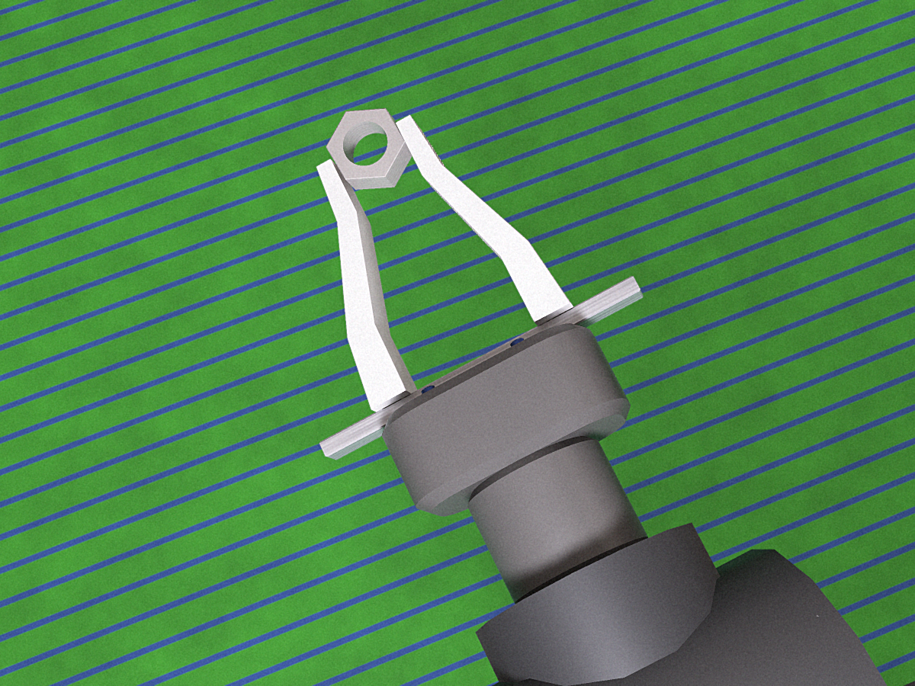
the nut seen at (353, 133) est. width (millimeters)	25
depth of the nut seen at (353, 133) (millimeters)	557
